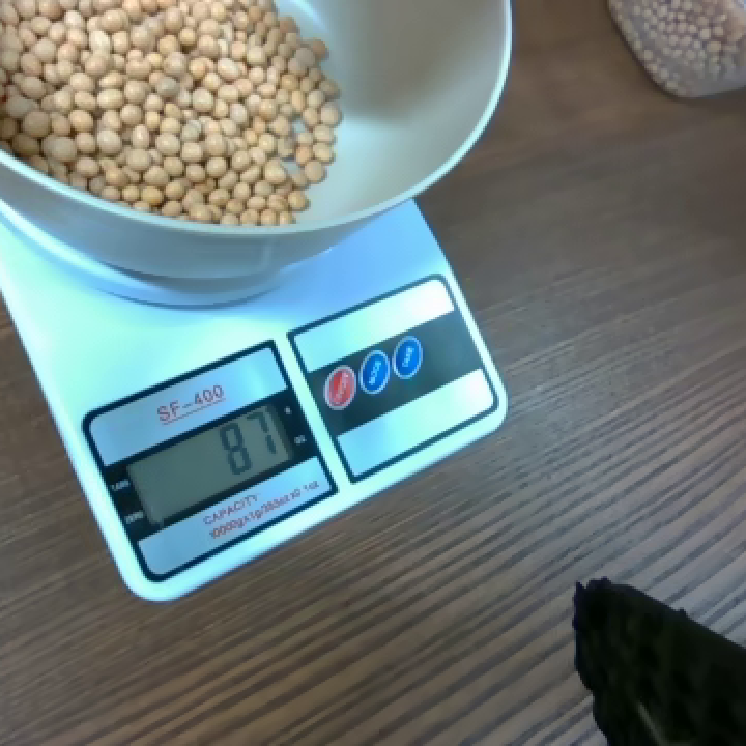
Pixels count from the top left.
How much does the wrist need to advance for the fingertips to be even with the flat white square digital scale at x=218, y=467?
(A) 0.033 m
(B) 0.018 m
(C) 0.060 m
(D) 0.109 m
D

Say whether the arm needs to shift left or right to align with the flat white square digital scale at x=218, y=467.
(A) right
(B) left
B

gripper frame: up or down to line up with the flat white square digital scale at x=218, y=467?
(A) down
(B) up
A

